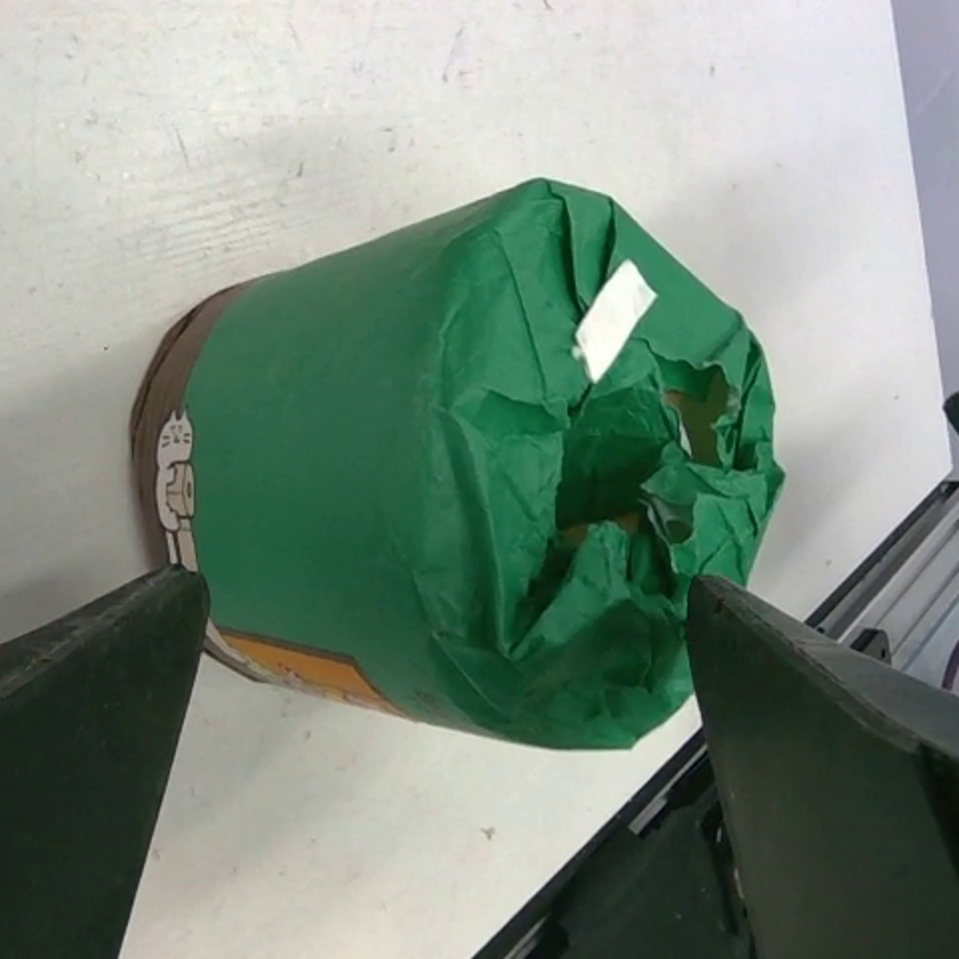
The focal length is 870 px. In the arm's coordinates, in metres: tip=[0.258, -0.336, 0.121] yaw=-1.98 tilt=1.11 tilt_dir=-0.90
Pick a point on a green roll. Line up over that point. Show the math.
Green roll: at (448, 484)
Spot straight below the gripper: (441, 588)
Error right in the picture ≈ -0.003 m
Error up in the picture ≈ 0.018 m
Picture right, in the arm's axes = (cos(yaw), sin(yaw)) = (cos(-1.98), sin(-1.98)) = (-0.398, -0.917)
Picture up, in the arm's axes = (-sin(yaw), cos(yaw)) = (0.917, -0.398)
Move = error right * picture right + error up * picture up = -0.003 * (-0.398, -0.917) + 0.018 * (0.917, -0.398) = (0.018, -0.004) m
Goal = tip + move = (0.258, -0.336) + (0.018, -0.004) = (0.276, -0.340) m
Length of the move = sqrt(0.018^2 + (-0.004)^2) = 0.018 m
Lined up already (within 0.02 m)? 0.018 < 0.02, so yes
